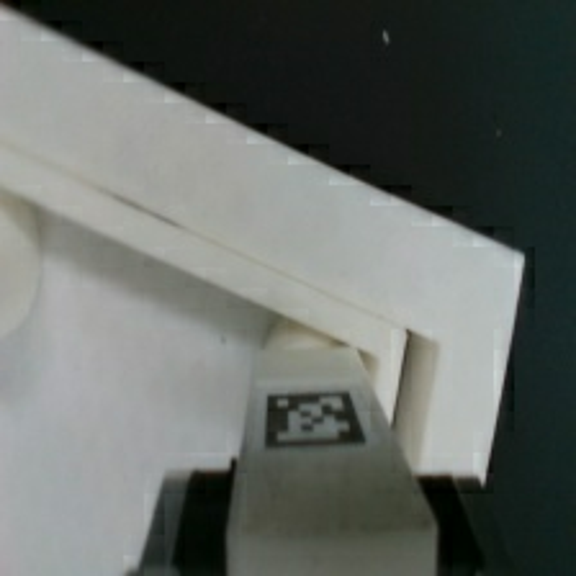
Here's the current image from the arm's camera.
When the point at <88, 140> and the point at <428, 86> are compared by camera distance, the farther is the point at <428, 86>.
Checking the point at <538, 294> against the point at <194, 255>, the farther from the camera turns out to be the point at <538, 294>.
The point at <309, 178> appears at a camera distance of 0.115 metres.
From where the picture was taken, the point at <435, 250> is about 0.116 metres away.
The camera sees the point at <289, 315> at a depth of 0.119 metres.
